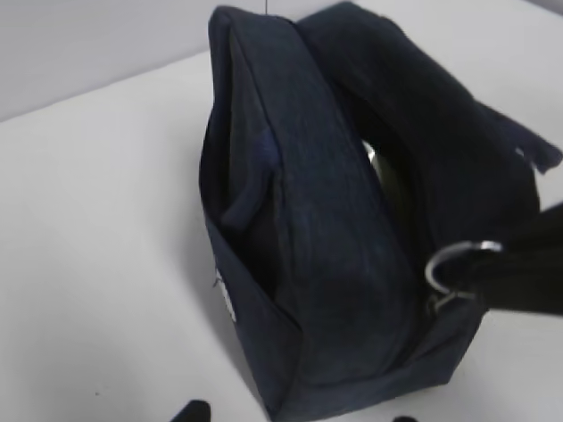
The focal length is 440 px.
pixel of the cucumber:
Not visible.
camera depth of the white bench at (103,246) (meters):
0.392
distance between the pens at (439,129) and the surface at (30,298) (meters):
Pens not found.
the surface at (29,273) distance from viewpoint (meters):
0.376
